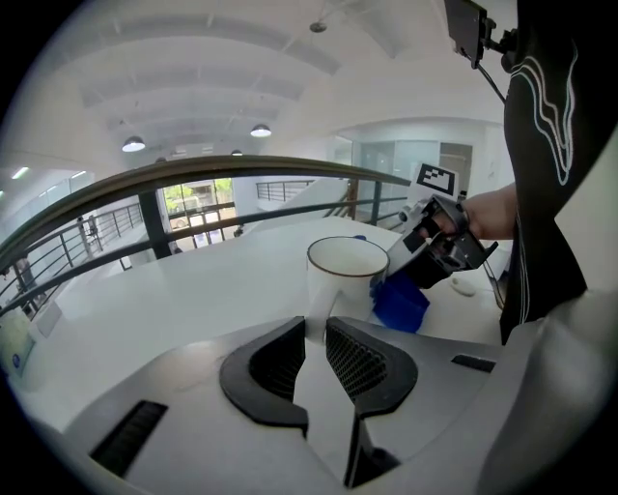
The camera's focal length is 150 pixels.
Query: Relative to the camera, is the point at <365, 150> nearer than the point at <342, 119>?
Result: Nope.
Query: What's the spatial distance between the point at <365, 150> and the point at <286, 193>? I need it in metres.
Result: 3.36 m.
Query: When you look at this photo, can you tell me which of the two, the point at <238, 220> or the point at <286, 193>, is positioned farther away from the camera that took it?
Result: The point at <286, 193>.
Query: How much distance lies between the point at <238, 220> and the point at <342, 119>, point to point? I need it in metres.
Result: 3.85 m.
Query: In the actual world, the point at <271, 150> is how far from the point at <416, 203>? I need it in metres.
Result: 6.35 m.
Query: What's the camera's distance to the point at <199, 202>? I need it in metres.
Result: 5.16 m.
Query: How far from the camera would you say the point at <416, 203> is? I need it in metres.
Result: 0.19 m.
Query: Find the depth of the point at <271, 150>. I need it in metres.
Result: 5.00 m.
